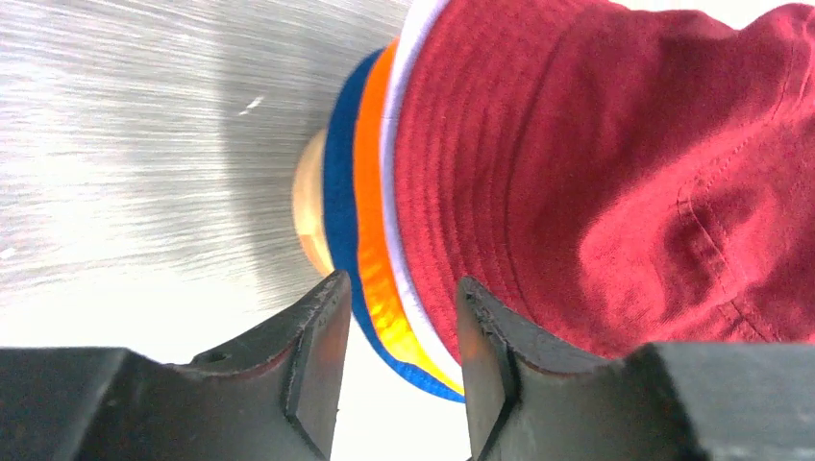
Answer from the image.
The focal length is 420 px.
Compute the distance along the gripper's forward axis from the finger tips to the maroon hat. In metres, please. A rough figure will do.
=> 0.03
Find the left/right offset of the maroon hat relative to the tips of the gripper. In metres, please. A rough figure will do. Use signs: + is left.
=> -0.07
